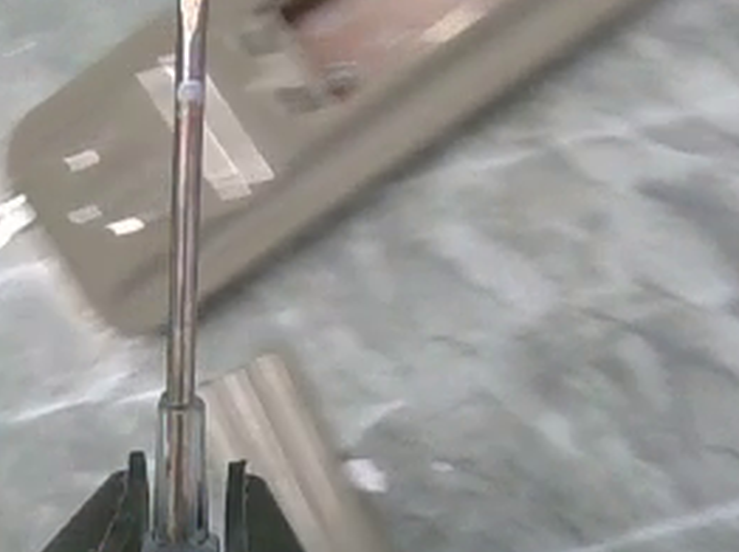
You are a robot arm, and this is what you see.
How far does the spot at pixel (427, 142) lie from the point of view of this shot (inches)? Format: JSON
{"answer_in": 8.5}
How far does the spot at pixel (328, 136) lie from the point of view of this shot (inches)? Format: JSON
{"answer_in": 8.4}
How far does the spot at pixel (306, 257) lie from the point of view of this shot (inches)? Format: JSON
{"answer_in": 8.7}
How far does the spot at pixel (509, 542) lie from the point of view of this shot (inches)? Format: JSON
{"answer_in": 8.6}
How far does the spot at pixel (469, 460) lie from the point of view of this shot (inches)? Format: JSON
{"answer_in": 8.7}
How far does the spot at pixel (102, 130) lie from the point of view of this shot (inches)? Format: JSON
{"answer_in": 8.5}
